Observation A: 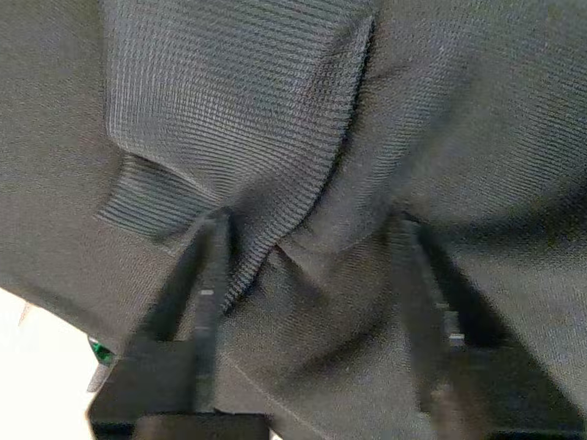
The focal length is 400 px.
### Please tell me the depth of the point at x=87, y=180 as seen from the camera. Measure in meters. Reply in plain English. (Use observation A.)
Measured from the camera, the point at x=87, y=180 is 0.122 m away.

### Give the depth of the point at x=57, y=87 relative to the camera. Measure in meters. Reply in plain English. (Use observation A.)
The picture puts the point at x=57, y=87 at a depth of 0.113 m.

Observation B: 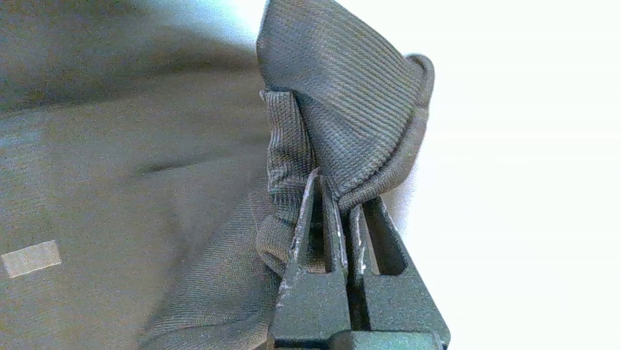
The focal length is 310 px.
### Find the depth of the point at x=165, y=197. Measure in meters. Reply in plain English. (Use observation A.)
The point at x=165, y=197 is at a depth of 0.113 m.

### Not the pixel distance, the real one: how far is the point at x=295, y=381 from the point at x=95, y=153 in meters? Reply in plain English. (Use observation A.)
The point at x=95, y=153 lies at a distance from the point at x=295, y=381 of about 0.103 m.

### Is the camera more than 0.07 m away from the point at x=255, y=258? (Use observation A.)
Yes

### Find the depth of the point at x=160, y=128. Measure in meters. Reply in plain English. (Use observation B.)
Seen from the camera, the point at x=160, y=128 lies at a depth of 0.244 m.

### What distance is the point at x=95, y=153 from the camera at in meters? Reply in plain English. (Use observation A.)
As far as I can tell, the point at x=95, y=153 is 0.114 m from the camera.

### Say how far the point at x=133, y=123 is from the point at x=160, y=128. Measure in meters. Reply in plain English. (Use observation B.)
From the point at x=133, y=123 to the point at x=160, y=128 it is 0.020 m.

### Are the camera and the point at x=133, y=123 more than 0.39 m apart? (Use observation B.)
No

